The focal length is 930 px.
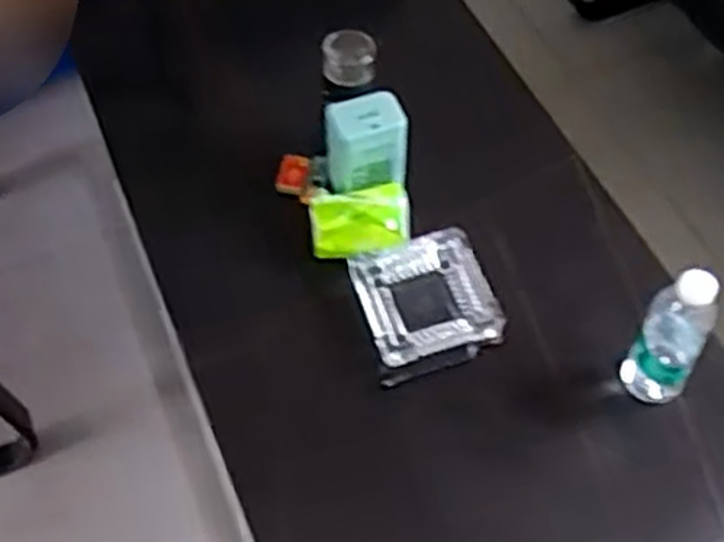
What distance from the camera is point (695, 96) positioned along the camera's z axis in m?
2.080

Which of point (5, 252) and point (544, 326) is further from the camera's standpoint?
point (5, 252)

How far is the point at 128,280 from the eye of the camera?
1.659 m

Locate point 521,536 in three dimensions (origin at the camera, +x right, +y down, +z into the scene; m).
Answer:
(0.175, 0.292, 1.031)

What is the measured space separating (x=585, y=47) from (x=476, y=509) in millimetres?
1442

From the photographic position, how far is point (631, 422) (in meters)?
1.106

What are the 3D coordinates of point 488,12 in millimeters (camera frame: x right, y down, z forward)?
(309, -636, 2305)

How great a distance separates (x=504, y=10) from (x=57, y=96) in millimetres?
1077

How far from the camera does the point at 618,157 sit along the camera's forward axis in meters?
2.159

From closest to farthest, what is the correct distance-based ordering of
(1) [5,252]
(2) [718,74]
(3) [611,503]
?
(3) [611,503] < (1) [5,252] < (2) [718,74]

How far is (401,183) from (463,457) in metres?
0.358

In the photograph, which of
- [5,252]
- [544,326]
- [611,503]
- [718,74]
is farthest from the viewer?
[718,74]

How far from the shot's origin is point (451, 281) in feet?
3.890

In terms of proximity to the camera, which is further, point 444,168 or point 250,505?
point 444,168

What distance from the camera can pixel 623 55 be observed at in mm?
2159

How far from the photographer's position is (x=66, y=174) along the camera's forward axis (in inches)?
72.58

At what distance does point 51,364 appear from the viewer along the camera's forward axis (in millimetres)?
1635

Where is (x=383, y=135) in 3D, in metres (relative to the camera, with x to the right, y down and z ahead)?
(0.027, -0.171, 1.179)

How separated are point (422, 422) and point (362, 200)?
289mm

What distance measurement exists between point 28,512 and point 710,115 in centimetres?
159.0

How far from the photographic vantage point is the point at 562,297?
1155 mm

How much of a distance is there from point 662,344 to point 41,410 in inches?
41.27

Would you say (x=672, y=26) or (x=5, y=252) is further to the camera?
(x=672, y=26)
